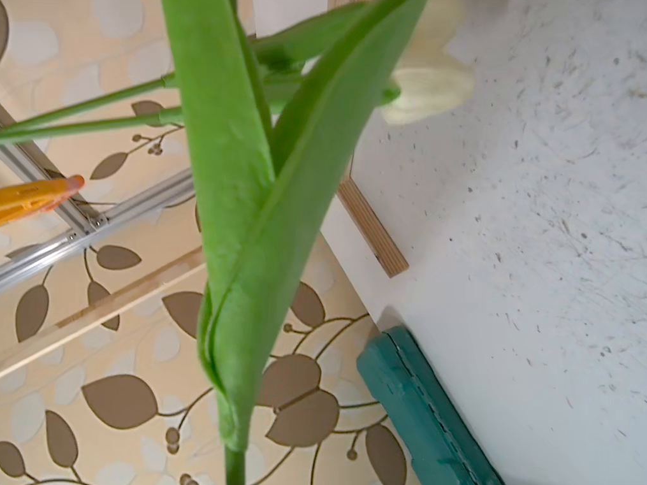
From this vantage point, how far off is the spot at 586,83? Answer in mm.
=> 256 mm
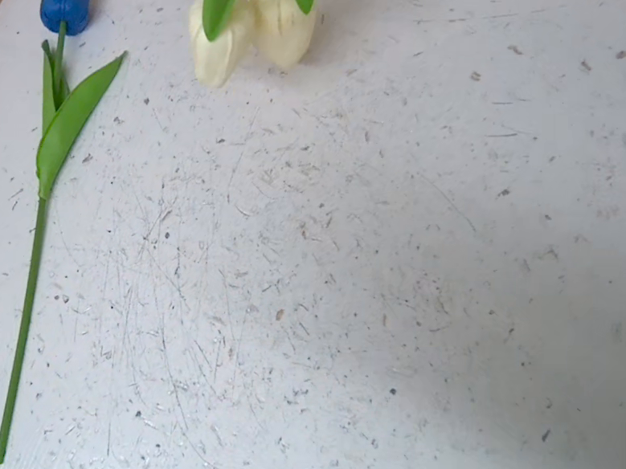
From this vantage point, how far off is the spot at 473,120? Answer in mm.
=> 325 mm
